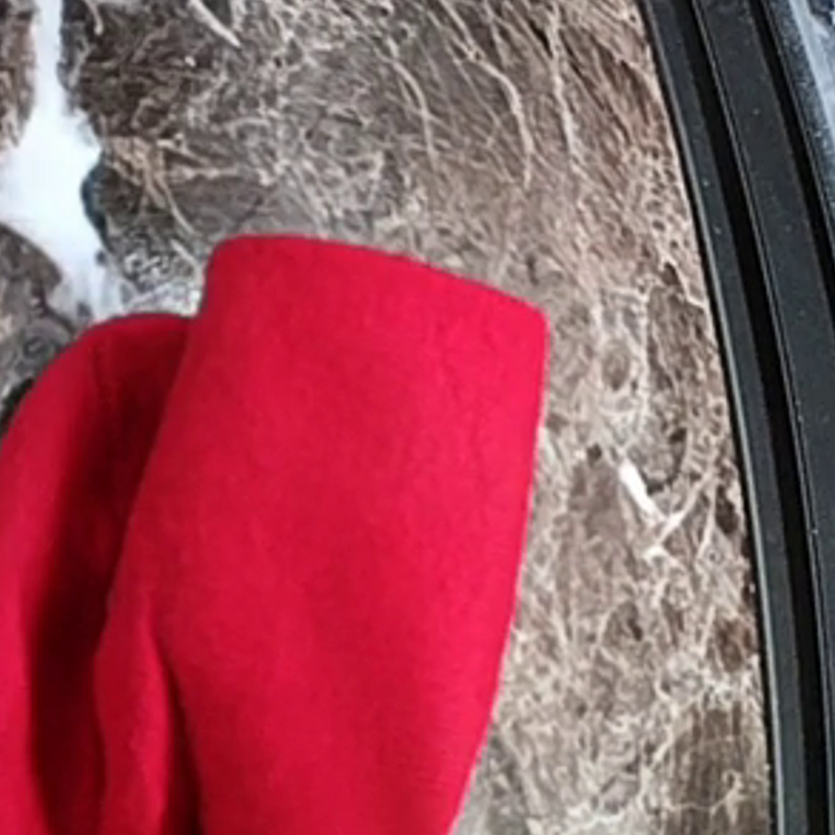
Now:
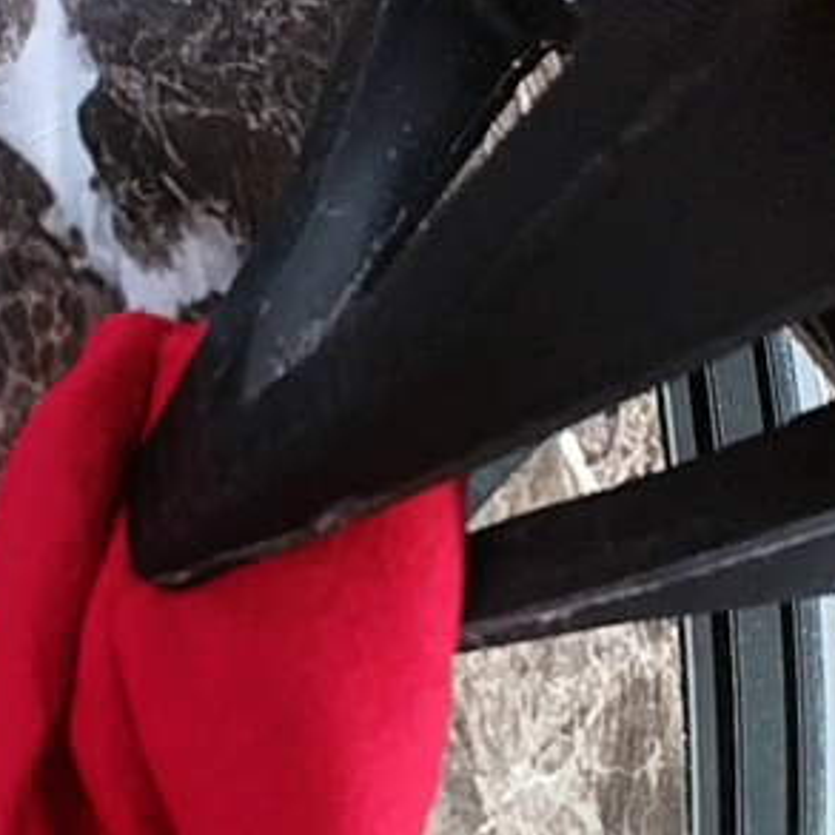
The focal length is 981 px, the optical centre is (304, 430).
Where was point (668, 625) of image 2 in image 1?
[747, 653]
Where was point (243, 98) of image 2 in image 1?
[254, 154]
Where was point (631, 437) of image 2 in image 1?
[700, 460]
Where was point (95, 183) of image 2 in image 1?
[102, 258]
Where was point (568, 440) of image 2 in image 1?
[627, 470]
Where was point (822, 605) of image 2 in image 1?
out of view
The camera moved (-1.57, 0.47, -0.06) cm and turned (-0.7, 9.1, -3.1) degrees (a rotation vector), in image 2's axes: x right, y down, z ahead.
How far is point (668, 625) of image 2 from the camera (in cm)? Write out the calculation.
In image 1: (747, 653)
Lens distortion: too large to triangulate
Estimated depth ≈ 15.8 cm
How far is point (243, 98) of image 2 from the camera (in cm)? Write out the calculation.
In image 1: (254, 154)
Lens distortion: too large to triangulate
Estimated depth ≈ 11.9 cm
